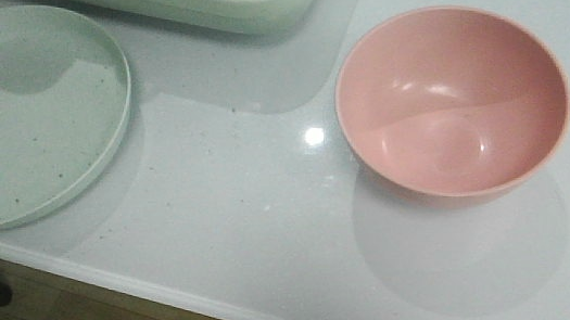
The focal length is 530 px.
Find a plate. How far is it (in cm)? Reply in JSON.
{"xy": [63, 68], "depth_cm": 39.5}
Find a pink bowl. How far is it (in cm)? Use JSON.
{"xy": [452, 99], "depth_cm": 36.6}
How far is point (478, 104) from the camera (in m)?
0.36
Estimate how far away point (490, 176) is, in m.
0.33
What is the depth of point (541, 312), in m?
0.32
